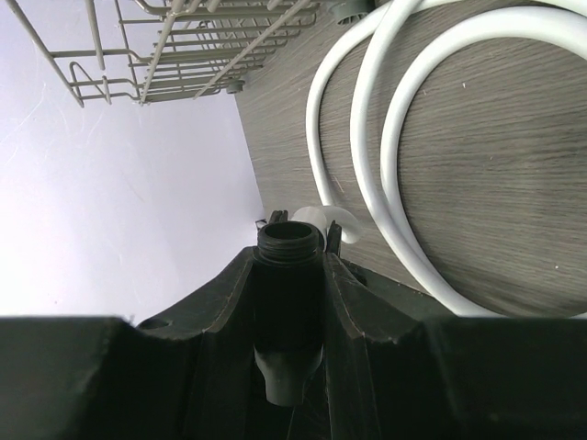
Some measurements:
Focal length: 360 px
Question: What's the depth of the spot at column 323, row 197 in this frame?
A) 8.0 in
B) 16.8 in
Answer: B

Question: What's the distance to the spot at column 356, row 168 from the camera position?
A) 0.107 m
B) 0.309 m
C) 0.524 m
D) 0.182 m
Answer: B

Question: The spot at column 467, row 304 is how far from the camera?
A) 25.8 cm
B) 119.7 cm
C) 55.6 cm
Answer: A

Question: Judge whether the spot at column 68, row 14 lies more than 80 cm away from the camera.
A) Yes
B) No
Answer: B

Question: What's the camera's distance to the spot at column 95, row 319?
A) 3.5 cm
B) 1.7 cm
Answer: A

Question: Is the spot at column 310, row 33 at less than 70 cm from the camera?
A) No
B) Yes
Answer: B

